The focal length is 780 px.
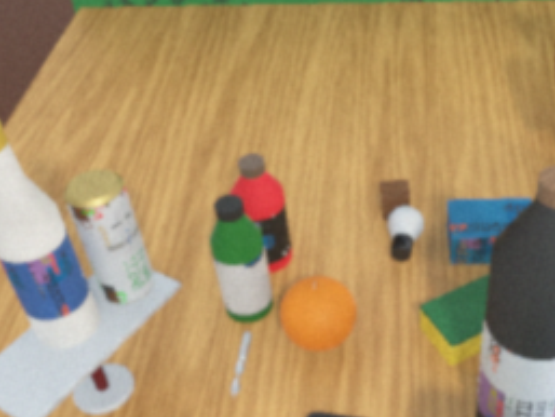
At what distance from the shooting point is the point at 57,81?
1339 millimetres

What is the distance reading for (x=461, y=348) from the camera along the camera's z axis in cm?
79.6

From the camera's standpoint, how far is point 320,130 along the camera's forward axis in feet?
3.801

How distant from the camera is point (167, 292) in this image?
0.807m

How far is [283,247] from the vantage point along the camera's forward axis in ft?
3.062

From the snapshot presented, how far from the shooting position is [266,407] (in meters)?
0.803

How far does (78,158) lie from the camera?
116.8 cm

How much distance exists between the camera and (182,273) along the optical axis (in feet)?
3.168
